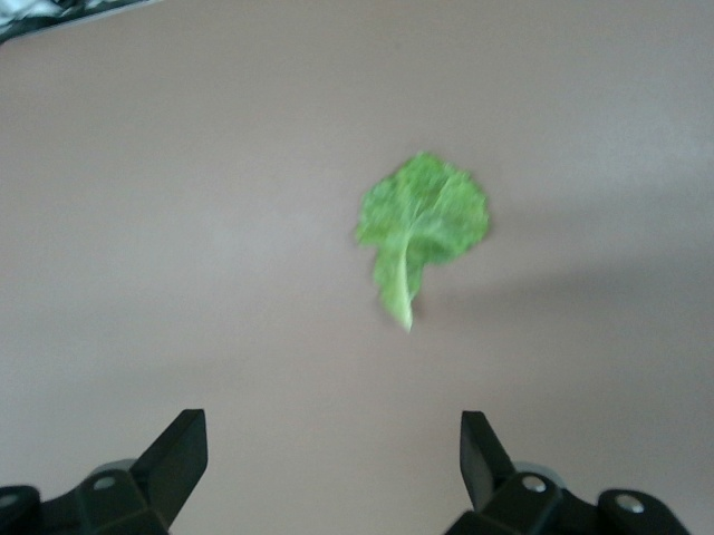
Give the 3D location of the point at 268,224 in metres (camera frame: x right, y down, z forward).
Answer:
(-0.099, -0.051, 0.465)

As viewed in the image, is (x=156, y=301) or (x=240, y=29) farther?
(x=156, y=301)

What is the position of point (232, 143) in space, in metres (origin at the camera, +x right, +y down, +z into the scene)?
(-0.137, -0.138, 0.461)

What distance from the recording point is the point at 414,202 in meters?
0.44

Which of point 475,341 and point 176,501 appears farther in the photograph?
point 475,341

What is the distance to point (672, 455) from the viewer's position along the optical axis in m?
0.44

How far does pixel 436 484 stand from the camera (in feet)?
1.55

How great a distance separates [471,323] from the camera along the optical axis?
451 millimetres

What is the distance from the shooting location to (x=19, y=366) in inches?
20.37

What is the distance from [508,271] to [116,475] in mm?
398

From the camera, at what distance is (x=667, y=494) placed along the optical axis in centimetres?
44.4

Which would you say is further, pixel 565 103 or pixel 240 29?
pixel 240 29

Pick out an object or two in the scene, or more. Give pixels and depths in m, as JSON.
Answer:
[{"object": "lettuce", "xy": [424, 216], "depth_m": 0.433}]

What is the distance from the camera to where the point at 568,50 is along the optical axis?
41.5 cm

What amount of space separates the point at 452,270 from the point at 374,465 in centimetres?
23.3

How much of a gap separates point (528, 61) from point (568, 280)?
220 mm

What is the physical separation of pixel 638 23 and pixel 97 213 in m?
0.59

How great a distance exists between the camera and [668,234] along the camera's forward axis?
0.42m
